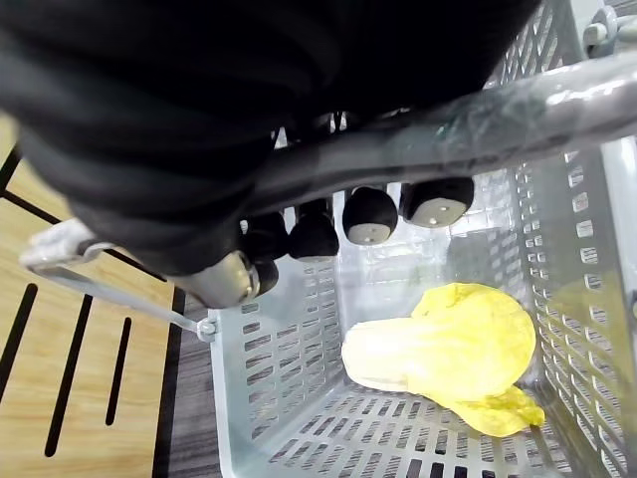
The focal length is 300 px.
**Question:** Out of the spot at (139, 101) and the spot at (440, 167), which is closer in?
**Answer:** the spot at (139, 101)

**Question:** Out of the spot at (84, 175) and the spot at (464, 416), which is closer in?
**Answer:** the spot at (84, 175)

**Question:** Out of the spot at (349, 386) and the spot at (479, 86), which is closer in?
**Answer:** the spot at (479, 86)

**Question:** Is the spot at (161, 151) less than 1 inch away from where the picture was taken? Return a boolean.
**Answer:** false

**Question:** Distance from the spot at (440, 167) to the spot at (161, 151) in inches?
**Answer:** 2.2 inches

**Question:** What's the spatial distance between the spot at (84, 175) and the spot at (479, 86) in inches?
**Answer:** 3.0 inches

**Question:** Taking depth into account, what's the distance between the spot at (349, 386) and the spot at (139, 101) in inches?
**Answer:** 14.1 inches

